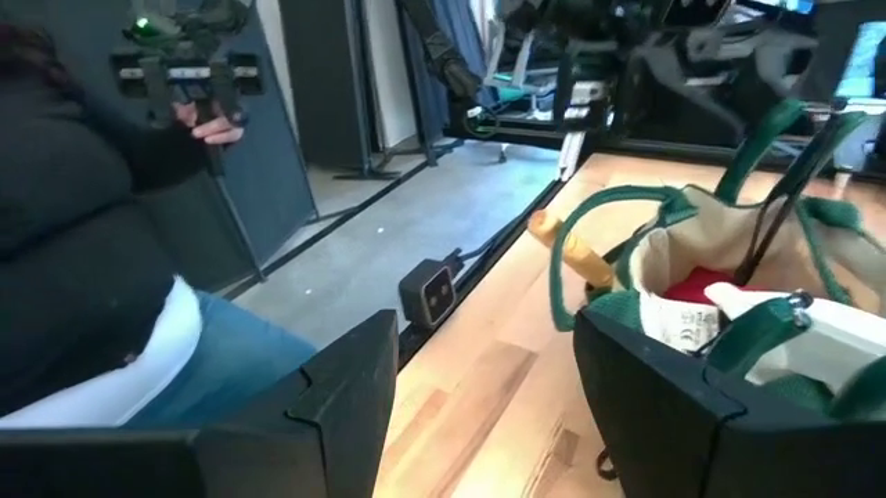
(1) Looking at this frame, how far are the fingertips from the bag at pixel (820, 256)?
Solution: About 23.4 cm
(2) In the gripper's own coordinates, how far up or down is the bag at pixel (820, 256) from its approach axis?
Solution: Down: 3.3 cm
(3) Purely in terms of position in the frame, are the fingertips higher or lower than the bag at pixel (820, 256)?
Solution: Lower
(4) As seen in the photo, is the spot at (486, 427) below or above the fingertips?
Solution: Below
